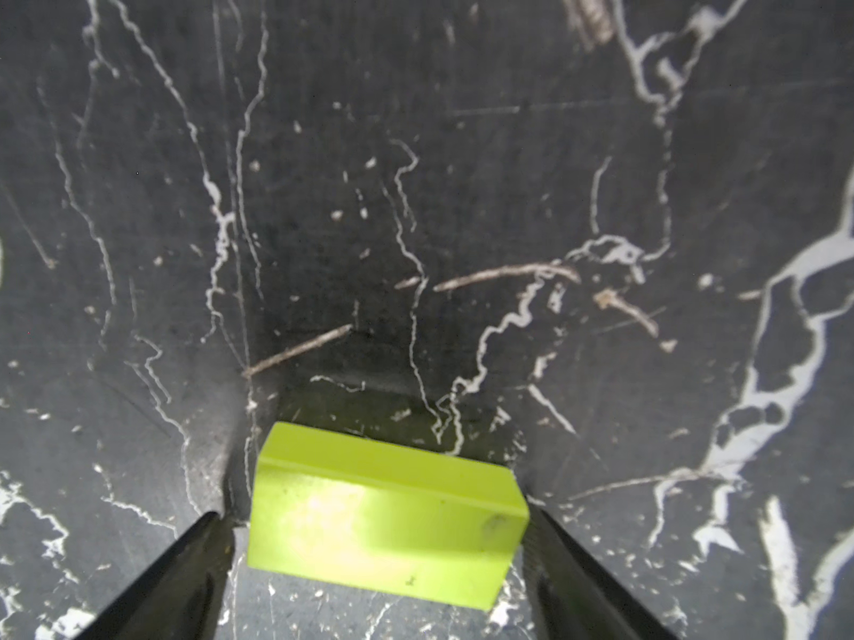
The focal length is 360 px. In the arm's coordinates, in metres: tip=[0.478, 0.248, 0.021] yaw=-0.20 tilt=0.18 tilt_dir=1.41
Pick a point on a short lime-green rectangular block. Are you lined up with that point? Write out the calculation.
Short lime-green rectangular block: at (385, 532)
Going straight down, the gripper lands at: (381, 528)
Error right in the picture ≈ 0.002 m
Error up in the picture ≈ 0.013 m
Picture right, in the arm's axes = (cos(yaw), sin(yaw)) = (cos(-0.20), sin(-0.20)) = (0.980, -0.199)
Picture up, in the arm's axes = (-sin(yaw), cos(yaw)) = (0.199, 0.980)
Move = error right × picture right + error up × picture up = 0.002 × (0.980, -0.199) + 0.013 × (0.199, 0.980) = (0.005, 0.012) m
New position = tip + move = (0.478, 0.248) + (0.005, 0.012) = (0.483, 0.260) m
Length of the move = √(0.005² + 0.012²) = 0.013 m
Lined up (within 0.02 m)? 0.013 < 0.02, so yes
